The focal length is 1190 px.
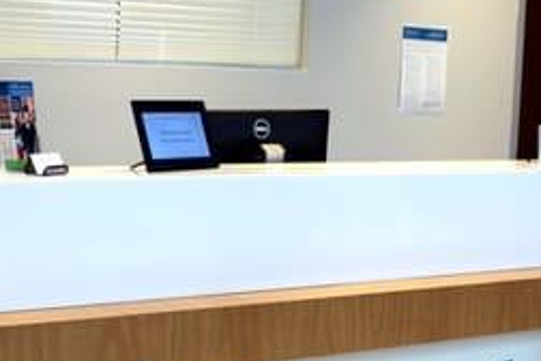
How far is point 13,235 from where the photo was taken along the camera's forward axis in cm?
254

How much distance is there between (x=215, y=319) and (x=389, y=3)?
293 centimetres

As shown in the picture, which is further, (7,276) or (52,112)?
(52,112)

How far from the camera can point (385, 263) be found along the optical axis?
10.1 ft

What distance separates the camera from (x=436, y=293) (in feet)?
10.0

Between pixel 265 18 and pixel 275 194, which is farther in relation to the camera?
pixel 265 18

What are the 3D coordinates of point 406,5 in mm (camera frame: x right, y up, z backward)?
(613, 783, -5400)

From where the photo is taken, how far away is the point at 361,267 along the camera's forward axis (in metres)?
3.04

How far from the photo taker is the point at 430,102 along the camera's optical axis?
18.1 feet

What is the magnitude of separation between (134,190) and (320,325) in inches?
22.7

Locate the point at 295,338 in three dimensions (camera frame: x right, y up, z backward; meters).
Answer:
(0.06, -0.38, -2.83)

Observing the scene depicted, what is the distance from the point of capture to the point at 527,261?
3378mm

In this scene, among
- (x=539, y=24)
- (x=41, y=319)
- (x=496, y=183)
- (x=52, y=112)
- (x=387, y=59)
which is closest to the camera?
(x=41, y=319)

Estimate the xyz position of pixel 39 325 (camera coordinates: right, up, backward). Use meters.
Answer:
(-0.49, -0.31, -2.49)

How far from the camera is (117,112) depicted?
184 inches

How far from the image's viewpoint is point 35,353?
2.49 metres

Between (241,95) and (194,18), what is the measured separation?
370 mm

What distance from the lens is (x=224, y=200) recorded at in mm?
2788

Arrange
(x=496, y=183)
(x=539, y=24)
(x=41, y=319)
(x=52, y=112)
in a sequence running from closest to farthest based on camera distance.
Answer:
1. (x=41, y=319)
2. (x=496, y=183)
3. (x=52, y=112)
4. (x=539, y=24)

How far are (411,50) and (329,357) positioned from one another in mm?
2727

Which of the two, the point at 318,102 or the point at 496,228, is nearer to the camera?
the point at 496,228

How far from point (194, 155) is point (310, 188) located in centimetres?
30

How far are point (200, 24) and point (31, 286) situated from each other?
8.41 feet
